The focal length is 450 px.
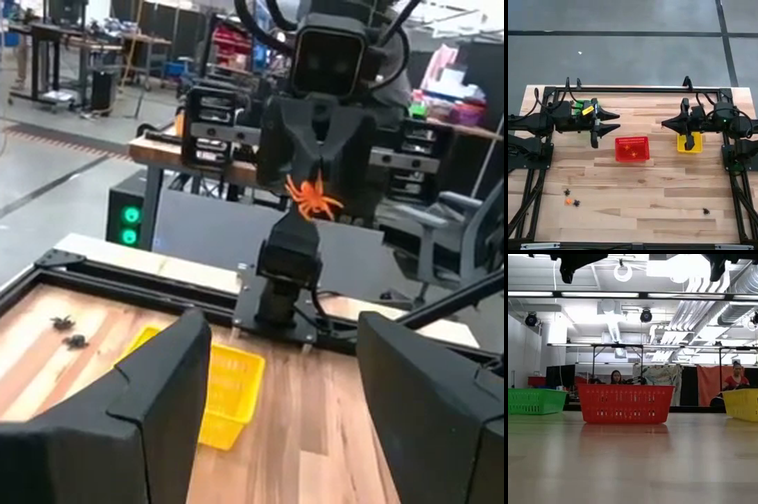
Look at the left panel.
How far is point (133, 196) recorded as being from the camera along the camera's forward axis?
2.180 meters

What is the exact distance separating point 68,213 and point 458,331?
2.850 meters

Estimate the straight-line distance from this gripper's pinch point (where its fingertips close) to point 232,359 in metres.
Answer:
0.447

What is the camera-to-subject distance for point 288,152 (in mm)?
300

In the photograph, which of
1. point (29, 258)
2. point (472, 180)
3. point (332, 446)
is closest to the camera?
point (332, 446)

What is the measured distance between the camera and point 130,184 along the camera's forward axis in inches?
90.93

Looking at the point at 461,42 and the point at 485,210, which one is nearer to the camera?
the point at 485,210

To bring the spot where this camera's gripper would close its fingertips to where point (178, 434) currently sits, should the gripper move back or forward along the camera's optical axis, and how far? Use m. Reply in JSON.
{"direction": "back", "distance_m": 0.035}

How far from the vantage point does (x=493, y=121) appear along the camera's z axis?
378.5 centimetres

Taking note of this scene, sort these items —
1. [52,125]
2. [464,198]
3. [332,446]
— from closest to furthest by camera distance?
[332,446] → [464,198] → [52,125]

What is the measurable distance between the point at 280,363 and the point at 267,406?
0.303 feet

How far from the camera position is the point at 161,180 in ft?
5.769

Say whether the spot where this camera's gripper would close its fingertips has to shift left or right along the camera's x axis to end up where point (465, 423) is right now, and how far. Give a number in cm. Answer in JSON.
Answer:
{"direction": "right", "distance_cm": 2.1}

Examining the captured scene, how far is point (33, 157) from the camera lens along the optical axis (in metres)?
4.003

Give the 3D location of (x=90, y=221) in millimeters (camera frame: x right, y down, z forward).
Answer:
(-1086, -203, 3036)

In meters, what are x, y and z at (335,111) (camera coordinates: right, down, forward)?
(0.054, -0.091, 0.296)

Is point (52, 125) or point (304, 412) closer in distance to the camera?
point (304, 412)

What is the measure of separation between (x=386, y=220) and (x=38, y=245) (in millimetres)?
1929

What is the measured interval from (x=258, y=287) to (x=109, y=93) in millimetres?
5484

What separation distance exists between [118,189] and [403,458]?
227.6 cm

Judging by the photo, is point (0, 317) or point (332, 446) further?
point (0, 317)

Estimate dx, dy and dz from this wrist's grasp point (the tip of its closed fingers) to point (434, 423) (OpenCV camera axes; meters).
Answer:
(0.020, 0.007, -0.037)

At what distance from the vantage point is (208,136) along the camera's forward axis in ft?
1.045

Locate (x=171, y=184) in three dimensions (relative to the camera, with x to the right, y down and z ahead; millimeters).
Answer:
(-310, -261, 1747)

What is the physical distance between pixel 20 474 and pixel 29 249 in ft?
9.130

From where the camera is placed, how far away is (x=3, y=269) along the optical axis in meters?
2.296

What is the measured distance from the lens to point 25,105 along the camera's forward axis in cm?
552.4
